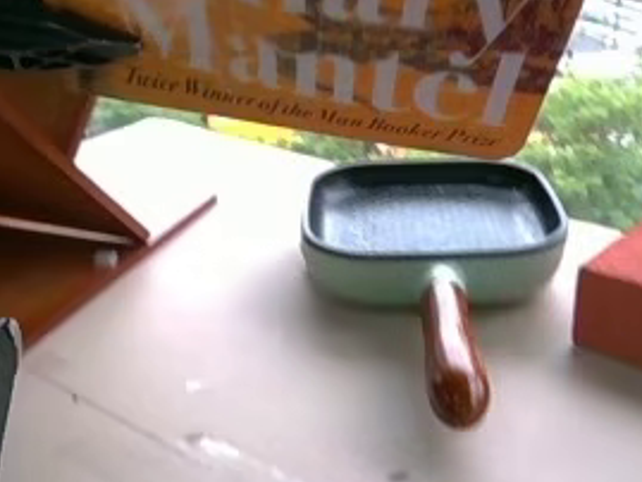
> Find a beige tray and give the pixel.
I can't see the beige tray here.
